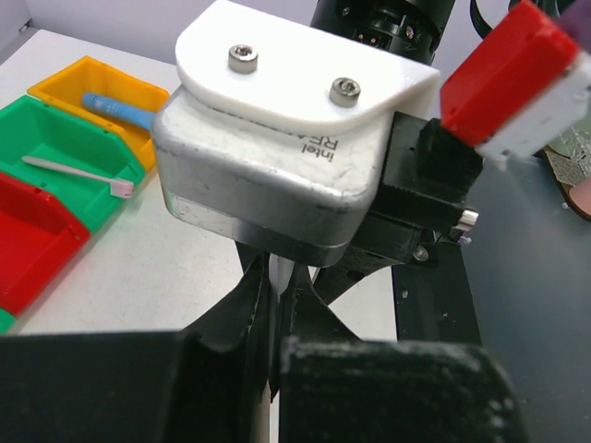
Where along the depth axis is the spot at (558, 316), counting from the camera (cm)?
60.3cm
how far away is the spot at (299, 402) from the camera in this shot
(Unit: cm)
3.0cm
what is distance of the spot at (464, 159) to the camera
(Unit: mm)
63mm
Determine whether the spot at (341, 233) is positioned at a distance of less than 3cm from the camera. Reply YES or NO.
NO
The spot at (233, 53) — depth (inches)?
2.5in
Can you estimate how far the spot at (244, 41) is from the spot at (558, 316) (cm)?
72.5cm
